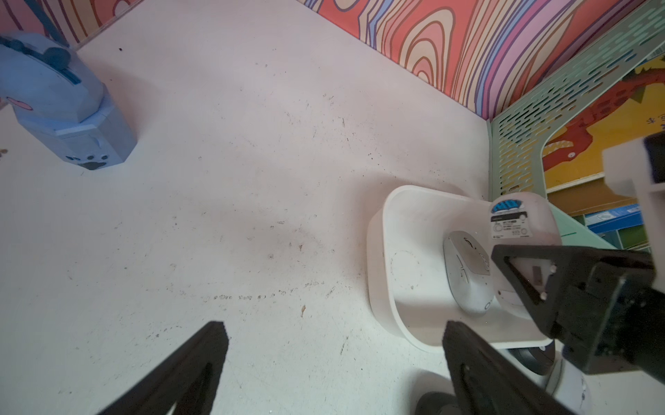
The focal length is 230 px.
Can you tell me whether pixel 139,112 or pixel 225,49 is closer to the camera? pixel 139,112
How far is pixel 512,293 to pixel 225,49? around 0.446 metres
What's the depth of pixel 143,285 in this frame? around 0.205 metres
Checking: how far is pixel 329,326 from my camera right now? around 0.247 metres
the depth at pixel 512,293? around 0.222 metres
distance from camera to pixel 127,192? around 0.225 metres
i need the depth for pixel 284,241 around 0.263 metres
